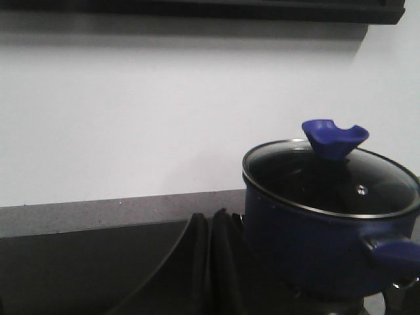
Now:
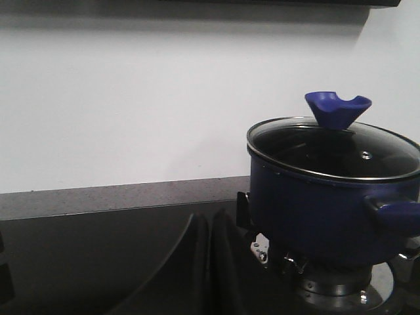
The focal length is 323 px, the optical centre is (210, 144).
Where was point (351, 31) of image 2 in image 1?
[349, 46]
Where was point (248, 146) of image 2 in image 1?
[243, 174]
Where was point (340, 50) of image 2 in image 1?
[337, 66]
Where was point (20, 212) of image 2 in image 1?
[12, 228]
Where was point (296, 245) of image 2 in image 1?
[291, 278]
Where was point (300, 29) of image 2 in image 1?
[297, 45]
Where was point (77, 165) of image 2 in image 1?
[70, 179]
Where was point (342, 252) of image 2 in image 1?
[337, 287]
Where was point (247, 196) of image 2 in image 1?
[241, 218]
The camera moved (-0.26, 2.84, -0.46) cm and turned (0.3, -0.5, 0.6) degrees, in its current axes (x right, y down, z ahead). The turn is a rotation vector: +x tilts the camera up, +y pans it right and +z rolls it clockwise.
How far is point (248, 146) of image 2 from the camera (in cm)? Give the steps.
Match in image 1: (243, 174)
Lens distortion: small
Corrected for the turn = (243, 174) rotated by (-0.3, 0.5, -0.6) degrees = (246, 175)
Parallax in y = 175 - 146 = 29 px
Pixels from centre = 175 - 144 = 31 px
Depth = (focal length · move down - pixels from centre · move ahead) / parallax = (323 · 2.84 - 31 · (-0.46)) / 29 = (917.32 - (-14.26)) / 29 = 931.58 / 29 = 32.1 cm
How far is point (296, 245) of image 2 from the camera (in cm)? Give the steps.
Match in image 1: (291, 278)
Lens distortion: small
Corrected for the turn = (291, 278) rotated by (-0.3, 0.5, -0.6) degrees = (296, 279)
Parallax in y = 279 - 245 = 34 px
Pixels from centre = 279 - 144 = 135 px
Depth = (focal length · move down - pixels from centre · move ahead) / parallax = (323 · 2.84 - 135 · (-0.46)) / 34 = (917.32 - (-62.1)) / 34 = 979.42 / 34 = 28.8 cm
